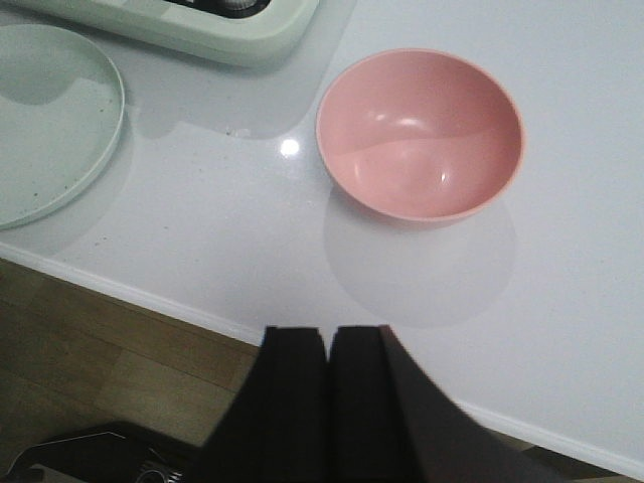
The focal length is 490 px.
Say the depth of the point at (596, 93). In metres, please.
Approximately 0.412m.
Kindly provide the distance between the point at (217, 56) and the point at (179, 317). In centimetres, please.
Best guess: 19.9cm.
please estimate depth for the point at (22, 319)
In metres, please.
It's 1.132m away.
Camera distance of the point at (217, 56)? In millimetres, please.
I'd say 383mm.
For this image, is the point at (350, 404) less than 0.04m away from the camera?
no
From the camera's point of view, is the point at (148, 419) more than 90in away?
no
